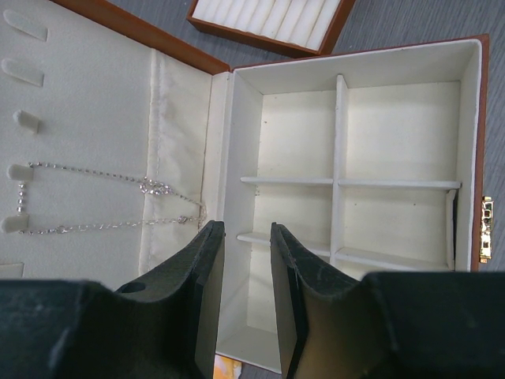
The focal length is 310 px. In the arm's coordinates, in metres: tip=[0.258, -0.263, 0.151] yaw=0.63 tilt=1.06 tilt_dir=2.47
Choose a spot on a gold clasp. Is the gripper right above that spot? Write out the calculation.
Gold clasp: pixel (488, 204)
Going straight down, the gripper lands at: (314, 228)
Error right in the picture ≈ 0.114 m
Error up in the picture ≈ 0.012 m
Picture right, in the arm's axes = (cos(yaw), sin(yaw)) = (cos(0.63), sin(0.63)) = (0.808, 0.589)
Picture up, in the arm's axes = (-sin(yaw), cos(yaw)) = (-0.589, 0.808)
Move = error right × picture right + error up × picture up = 0.114 × (0.808, 0.589) + 0.012 × (-0.589, 0.808) = (0.085, 0.077) m
New position = tip + move = (0.258, -0.263) + (0.085, 0.077) = (0.343, -0.186) m
Length of the move = √(0.085² + 0.077²) = 0.115 m
Lined up (within 0.02 m)? 0.115 ≥ 0.02, so no
